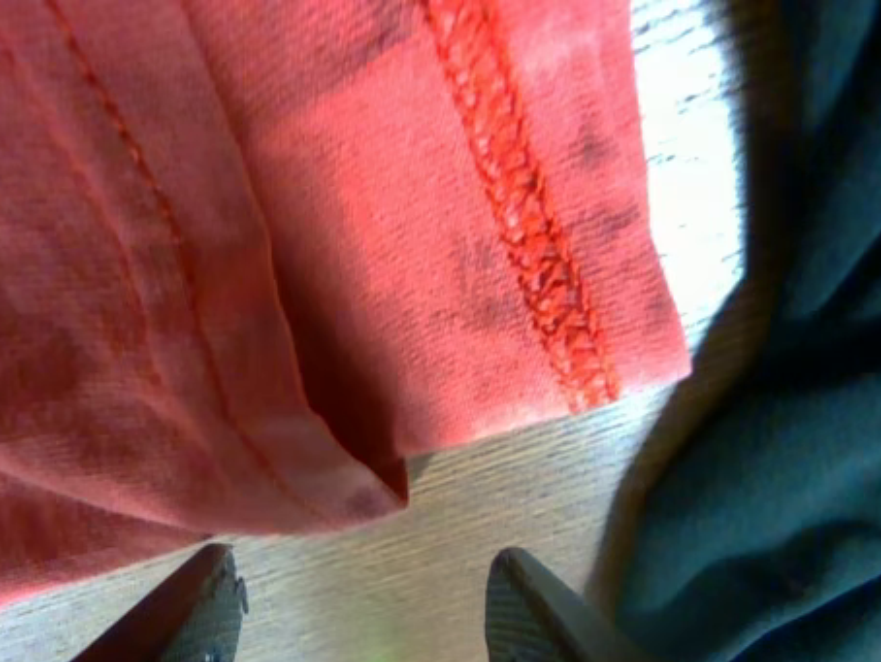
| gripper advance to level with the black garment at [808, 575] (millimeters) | 8 |
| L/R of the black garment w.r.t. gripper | right |
